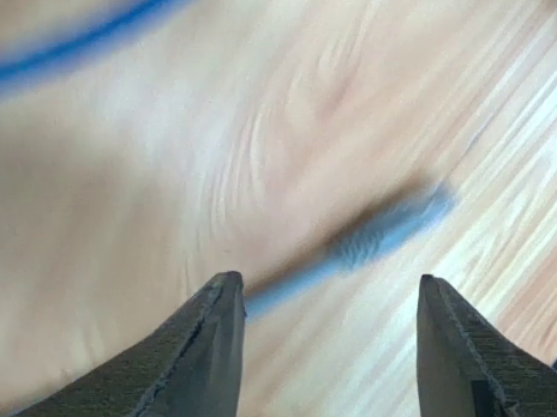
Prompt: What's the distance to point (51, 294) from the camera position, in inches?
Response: about 9.0 inches

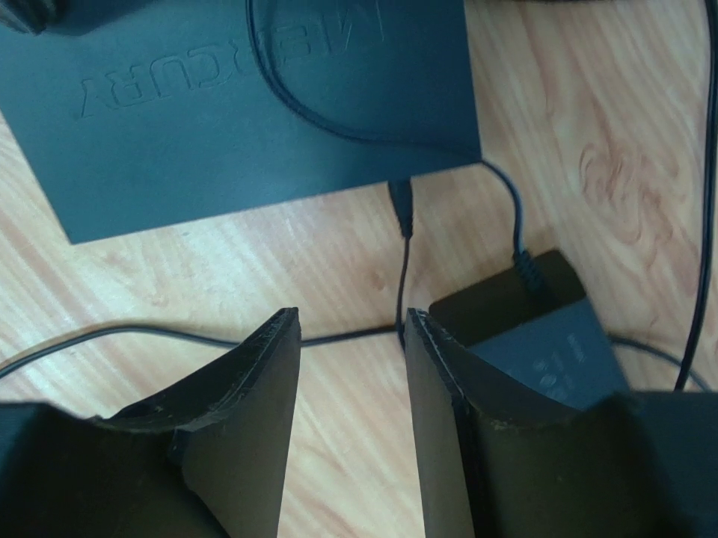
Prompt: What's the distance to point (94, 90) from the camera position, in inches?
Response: about 6.2 inches

